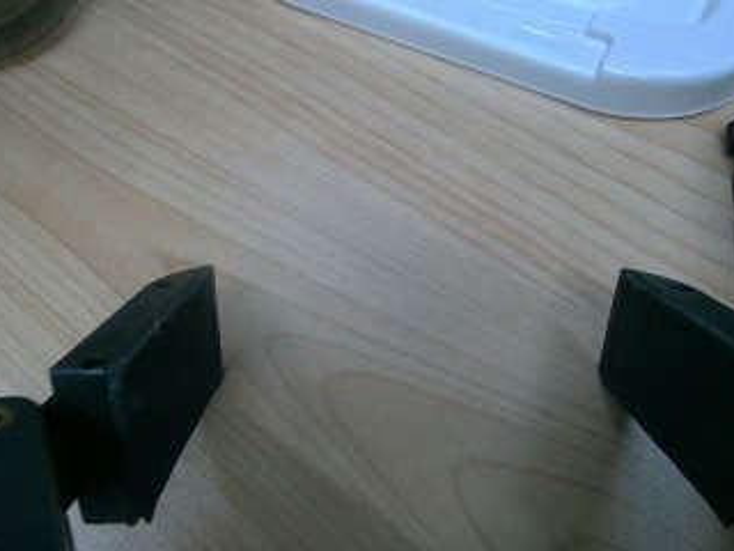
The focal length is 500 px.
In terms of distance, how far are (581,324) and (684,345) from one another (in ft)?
0.117

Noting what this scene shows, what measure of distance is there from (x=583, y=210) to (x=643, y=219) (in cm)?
1.4

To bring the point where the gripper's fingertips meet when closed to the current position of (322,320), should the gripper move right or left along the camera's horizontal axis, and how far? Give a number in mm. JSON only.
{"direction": "left", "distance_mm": 17}

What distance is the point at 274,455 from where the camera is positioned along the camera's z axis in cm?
9.4

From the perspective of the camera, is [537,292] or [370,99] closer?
[537,292]

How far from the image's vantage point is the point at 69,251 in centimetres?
11.5

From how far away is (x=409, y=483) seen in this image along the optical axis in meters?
0.092

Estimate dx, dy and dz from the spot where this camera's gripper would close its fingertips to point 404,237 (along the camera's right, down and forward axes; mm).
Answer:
(1, -15, 4)

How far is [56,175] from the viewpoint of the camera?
12.5cm

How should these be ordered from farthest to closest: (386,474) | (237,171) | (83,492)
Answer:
(237,171), (386,474), (83,492)

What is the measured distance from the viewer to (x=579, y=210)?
12.1 centimetres

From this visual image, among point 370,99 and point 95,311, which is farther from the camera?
point 370,99

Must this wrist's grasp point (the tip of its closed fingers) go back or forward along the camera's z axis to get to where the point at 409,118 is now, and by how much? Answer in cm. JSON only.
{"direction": "forward", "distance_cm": 2.2}

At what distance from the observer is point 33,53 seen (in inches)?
5.79

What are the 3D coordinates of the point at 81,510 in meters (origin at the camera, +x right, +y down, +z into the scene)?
(-0.037, 0.030, 0.063)

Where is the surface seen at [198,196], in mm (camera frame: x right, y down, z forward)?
(-42, -20, 122)

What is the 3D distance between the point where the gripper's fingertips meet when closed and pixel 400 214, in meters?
0.022

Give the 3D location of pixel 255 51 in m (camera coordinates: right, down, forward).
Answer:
(-0.033, -0.066, 0.147)

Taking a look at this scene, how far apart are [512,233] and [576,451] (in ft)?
0.162

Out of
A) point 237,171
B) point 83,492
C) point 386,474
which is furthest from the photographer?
point 237,171

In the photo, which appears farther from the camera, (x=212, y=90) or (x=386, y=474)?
(x=212, y=90)

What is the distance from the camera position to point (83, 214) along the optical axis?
0.392 feet

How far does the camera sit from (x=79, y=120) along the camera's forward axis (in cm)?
13.4

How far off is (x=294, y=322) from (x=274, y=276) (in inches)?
0.49

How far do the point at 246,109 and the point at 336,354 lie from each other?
7.5cm

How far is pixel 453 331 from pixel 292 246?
0.041m

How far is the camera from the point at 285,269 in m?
0.112
